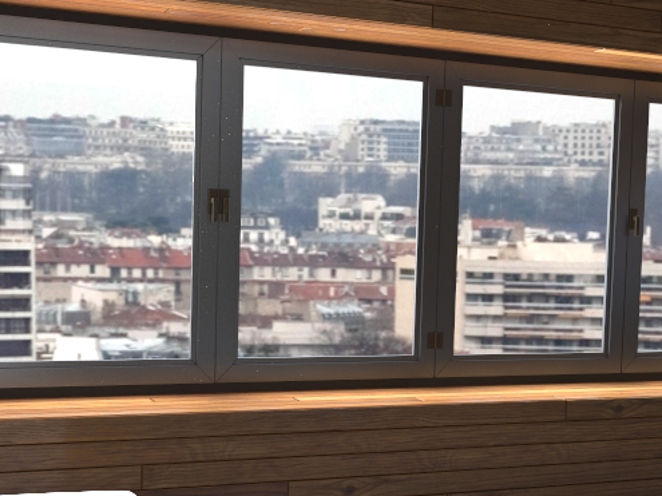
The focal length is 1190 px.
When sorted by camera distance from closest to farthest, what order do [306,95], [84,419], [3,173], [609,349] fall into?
[84,419] < [3,173] < [306,95] < [609,349]

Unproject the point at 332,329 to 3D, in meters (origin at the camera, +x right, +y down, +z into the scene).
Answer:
(0.01, 0.34, 4.89)

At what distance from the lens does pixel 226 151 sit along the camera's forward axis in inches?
185

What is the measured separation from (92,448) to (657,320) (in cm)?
273

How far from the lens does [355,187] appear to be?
4.91 metres

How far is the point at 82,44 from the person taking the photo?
4510mm

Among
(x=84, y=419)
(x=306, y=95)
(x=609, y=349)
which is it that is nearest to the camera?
(x=84, y=419)

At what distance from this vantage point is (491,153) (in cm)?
513

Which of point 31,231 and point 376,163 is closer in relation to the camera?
point 31,231

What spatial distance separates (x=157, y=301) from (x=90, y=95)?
0.81 metres

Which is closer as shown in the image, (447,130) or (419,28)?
(419,28)

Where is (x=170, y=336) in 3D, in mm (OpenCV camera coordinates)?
(-620, 345, 4661)

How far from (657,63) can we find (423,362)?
1644 mm

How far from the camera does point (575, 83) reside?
17.2 feet

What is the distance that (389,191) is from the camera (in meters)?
4.97

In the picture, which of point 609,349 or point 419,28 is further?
point 609,349

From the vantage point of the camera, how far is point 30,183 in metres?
4.46

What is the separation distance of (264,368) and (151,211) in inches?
29.9

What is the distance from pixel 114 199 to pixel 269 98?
0.73 metres

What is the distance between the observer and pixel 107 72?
179 inches

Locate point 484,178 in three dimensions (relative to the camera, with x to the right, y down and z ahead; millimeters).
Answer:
(666, -301, 5120)

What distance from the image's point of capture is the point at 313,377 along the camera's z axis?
15.9ft

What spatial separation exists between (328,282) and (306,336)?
236 millimetres
